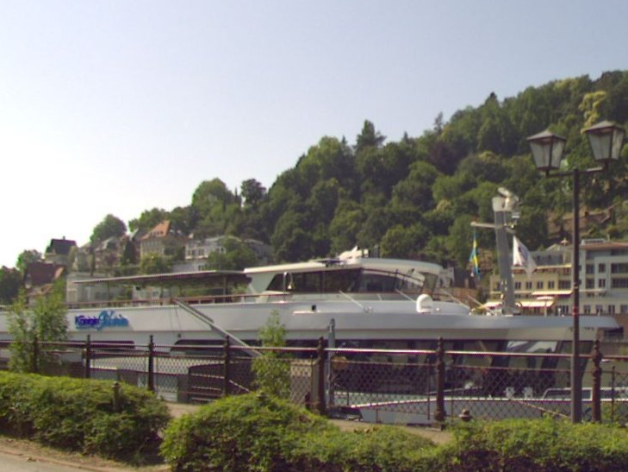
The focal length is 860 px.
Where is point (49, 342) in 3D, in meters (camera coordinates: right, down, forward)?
(-6.55, 2.61, 22.11)

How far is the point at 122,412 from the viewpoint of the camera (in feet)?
34.9

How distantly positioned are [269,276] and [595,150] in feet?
77.4

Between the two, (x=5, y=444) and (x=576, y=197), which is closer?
(x=576, y=197)

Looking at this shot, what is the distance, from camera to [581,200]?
1014 cm

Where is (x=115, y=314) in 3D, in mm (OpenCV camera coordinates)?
(-7765, 3075, 34944)

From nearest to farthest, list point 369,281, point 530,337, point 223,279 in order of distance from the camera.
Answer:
1. point 530,337
2. point 369,281
3. point 223,279

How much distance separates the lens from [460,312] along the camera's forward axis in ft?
98.4

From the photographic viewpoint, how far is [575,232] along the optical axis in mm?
10012

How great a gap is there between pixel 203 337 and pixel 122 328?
16.2 ft

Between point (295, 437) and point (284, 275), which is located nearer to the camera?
point (295, 437)

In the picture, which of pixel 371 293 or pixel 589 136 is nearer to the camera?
pixel 589 136

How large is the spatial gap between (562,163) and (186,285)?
32.3 m

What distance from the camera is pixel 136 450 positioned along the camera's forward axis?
33.5 ft

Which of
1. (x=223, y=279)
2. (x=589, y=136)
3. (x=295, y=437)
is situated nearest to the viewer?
(x=295, y=437)

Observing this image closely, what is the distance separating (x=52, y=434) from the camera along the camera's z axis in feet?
36.9

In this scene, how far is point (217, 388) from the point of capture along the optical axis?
52.5 ft

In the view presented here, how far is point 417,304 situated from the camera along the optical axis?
2852 centimetres

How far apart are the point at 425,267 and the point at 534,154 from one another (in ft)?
65.9

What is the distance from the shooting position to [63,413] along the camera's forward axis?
36.0ft

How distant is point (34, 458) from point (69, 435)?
477 mm

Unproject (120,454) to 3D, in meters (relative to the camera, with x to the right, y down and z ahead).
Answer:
(-2.25, 2.49, 10.21)

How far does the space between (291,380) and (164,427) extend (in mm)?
4449
